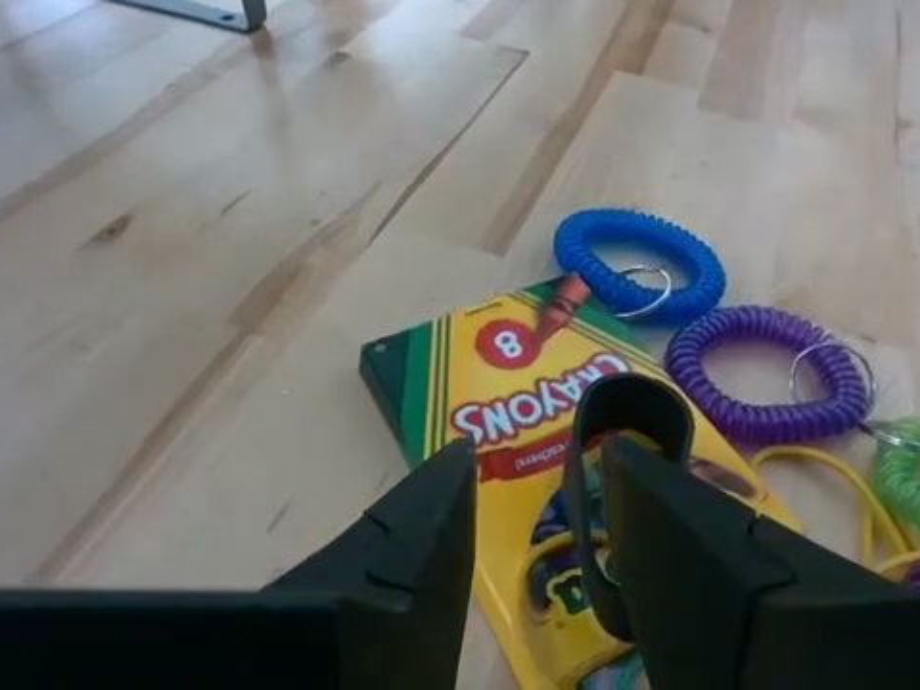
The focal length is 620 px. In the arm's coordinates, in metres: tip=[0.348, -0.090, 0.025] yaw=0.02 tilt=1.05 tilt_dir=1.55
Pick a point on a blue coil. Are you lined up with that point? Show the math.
Blue coil: pixel (598, 227)
Going straight down, the gripper lands at: (524, 533)
Gap right in the image ≈ 0.031 m
Gap up in the image ≈ 0.113 m
Image right, in the arm's axes = (cos(yaw), sin(yaw)) = (cos(0.02), sin(0.02)) = (1.000, 0.020)
Image up, in the arm's axes = (-sin(yaw), cos(yaw)) = (-0.020, 1.000)
Move = gap right · image right + gap up · image up = 0.031 · (1.000, 0.020) + 0.113 · (-0.020, 1.000) = (0.029, 0.114) m
New position = tip + move = (0.348, -0.090) + (0.029, 0.114) = (0.377, 0.024) m
Distance to move = √(0.029² + 0.114²) = 0.118 m
Lined up (within 0.02 m)? 0.118 ≥ 0.02, so no
